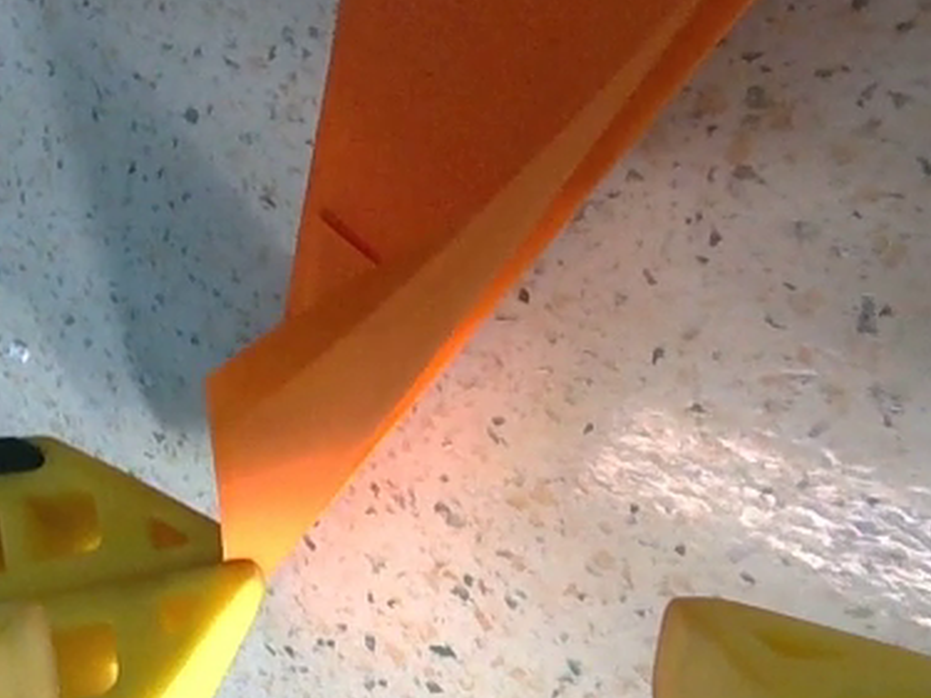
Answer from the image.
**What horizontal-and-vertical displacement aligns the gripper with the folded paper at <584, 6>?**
Correction is 3.1 cm to the right and 4.9 cm up.

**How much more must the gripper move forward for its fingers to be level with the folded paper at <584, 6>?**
6.5 cm.

